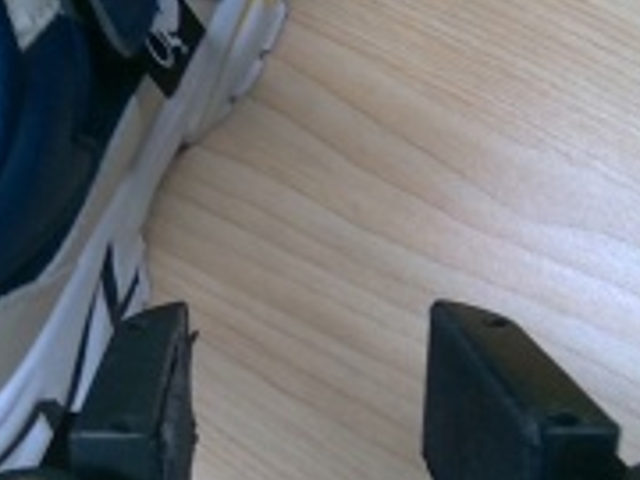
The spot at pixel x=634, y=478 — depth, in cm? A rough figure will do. 7 centimeters
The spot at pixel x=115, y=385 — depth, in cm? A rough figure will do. 8 centimeters
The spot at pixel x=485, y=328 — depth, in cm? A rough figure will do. 10 centimeters
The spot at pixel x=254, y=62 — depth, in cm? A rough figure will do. 20 centimeters
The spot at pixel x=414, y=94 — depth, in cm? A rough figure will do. 21 centimeters
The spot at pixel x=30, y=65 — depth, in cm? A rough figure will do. 12 centimeters
